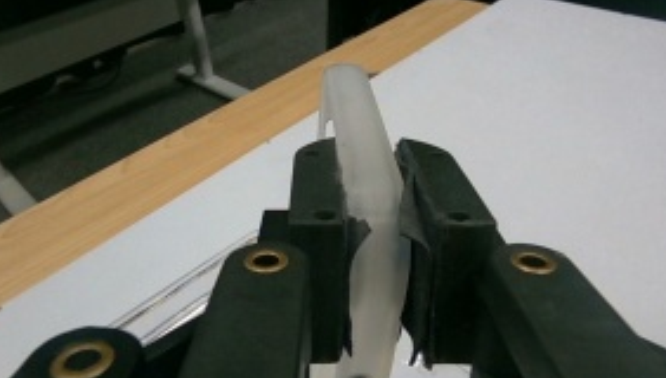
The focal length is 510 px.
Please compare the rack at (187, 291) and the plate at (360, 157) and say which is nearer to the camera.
plate
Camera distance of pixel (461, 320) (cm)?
8.5
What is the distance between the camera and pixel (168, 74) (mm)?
1948
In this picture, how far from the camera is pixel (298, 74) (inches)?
20.4
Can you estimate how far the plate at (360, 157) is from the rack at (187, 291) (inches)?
7.9
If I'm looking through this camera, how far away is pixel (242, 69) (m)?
1.934
